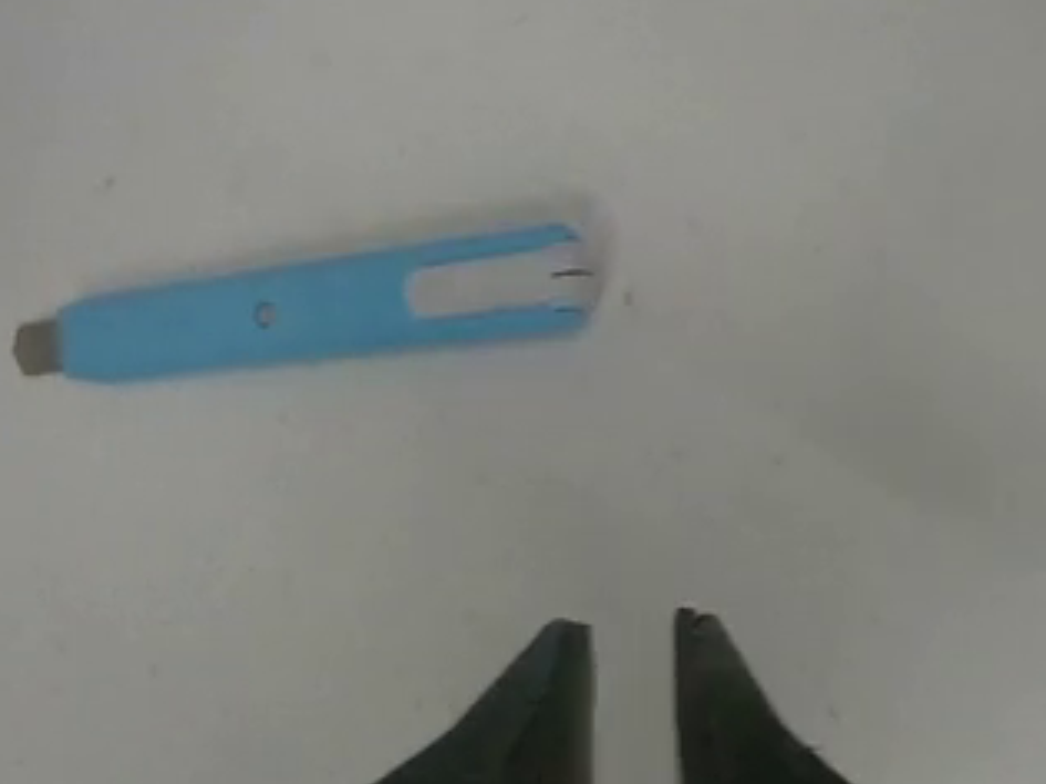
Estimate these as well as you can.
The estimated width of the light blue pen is 18mm.
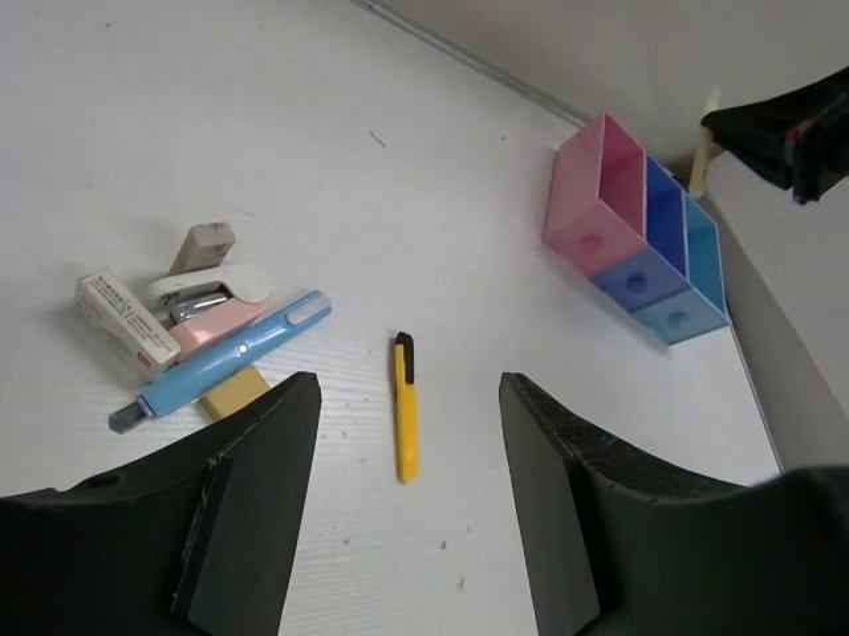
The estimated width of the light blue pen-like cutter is 18mm.
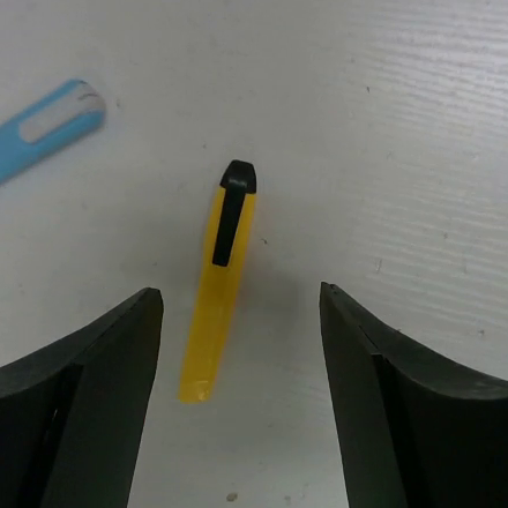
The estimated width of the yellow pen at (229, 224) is 15mm.
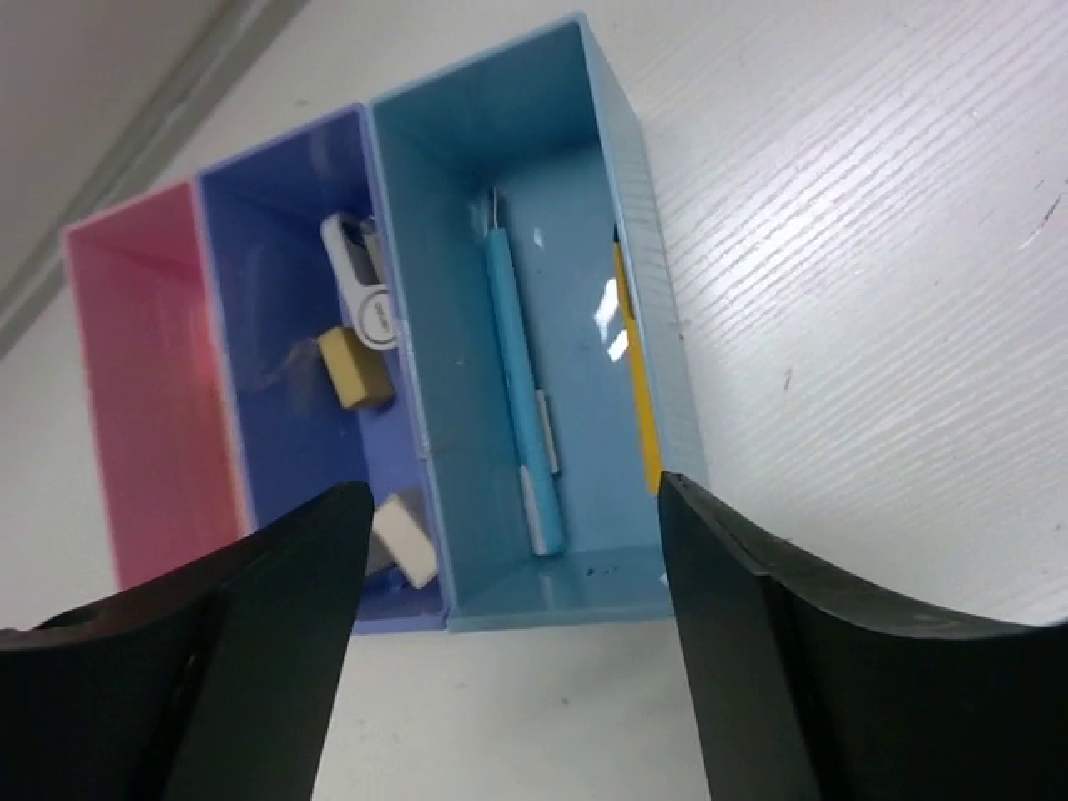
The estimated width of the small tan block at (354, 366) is 22mm.
